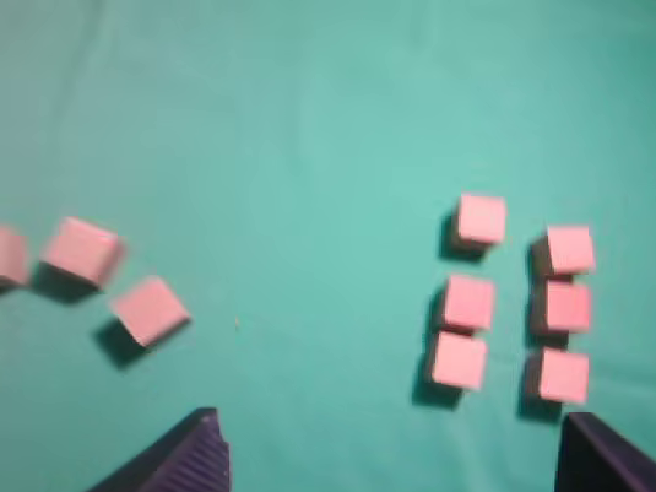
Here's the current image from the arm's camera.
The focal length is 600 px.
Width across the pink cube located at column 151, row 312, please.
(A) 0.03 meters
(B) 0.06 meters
A
